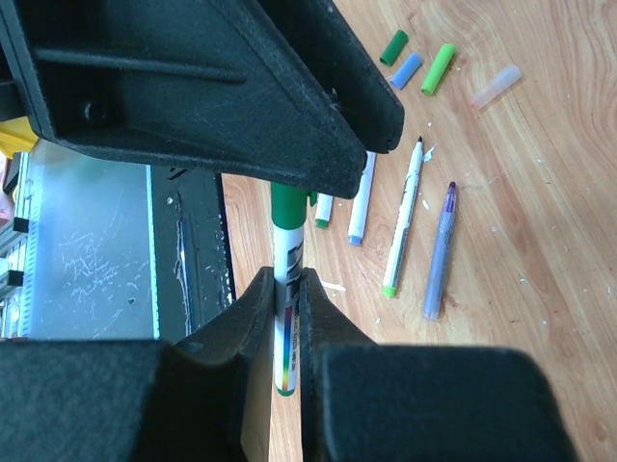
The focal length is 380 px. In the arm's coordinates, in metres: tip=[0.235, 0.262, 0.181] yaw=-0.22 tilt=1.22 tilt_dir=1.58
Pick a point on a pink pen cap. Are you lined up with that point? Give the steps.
Pink pen cap: pixel (511, 74)
Going straight down, the gripper lands at: (413, 308)
Gap right in the image: about 0.092 m
Gap up in the image: about 0.169 m
Image right, in the arm's axes = (cos(yaw), sin(yaw)) = (cos(-0.22), sin(-0.22)) = (0.976, -0.218)
Image up, in the arm's axes = (-sin(yaw), cos(yaw)) = (0.218, 0.976)
Move = gap right * image right + gap up * image up = 0.092 * (0.976, -0.218) + 0.169 * (0.218, 0.976) = (0.127, 0.145) m
Target = tip + move = (0.235, 0.262) + (0.127, 0.145) = (0.362, 0.407) m
Distance to move = sqrt(0.127^2 + 0.145^2) = 0.193 m
Lined up (within 0.02 m)? 0.193 >= 0.02, so no
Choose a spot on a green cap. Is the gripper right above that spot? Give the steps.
Green cap: pixel (446, 52)
Going straight down, the gripper lands at: (413, 308)
Gap right in the image: about 0.050 m
Gap up in the image: about 0.206 m
Image right, in the arm's axes = (cos(yaw), sin(yaw)) = (cos(-0.22), sin(-0.22)) = (0.976, -0.218)
Image up, in the arm's axes = (-sin(yaw), cos(yaw)) = (0.218, 0.976)
Move = gap right * image right + gap up * image up = 0.050 * (0.976, -0.218) + 0.206 * (0.218, 0.976) = (0.094, 0.190) m
Target = tip + move = (0.235, 0.262) + (0.094, 0.190) = (0.329, 0.452) m
Distance to move = sqrt(0.094^2 + 0.190^2) = 0.212 m
Lined up (within 0.02 m)? 0.212 >= 0.02, so no
